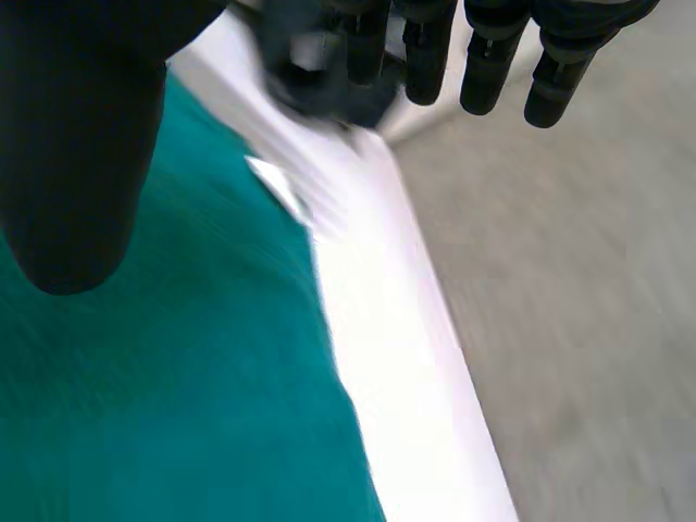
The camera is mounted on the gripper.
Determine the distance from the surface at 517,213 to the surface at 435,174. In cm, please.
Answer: My estimate is 18.2 cm.
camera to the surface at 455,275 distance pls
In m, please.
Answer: Estimated at 0.725 m.
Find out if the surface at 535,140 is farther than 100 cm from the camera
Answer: no
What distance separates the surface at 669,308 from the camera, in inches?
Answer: Roughly 21.7 in from the viewpoint.
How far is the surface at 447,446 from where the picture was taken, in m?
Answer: Its depth is about 0.428 m.
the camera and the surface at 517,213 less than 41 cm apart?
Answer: no
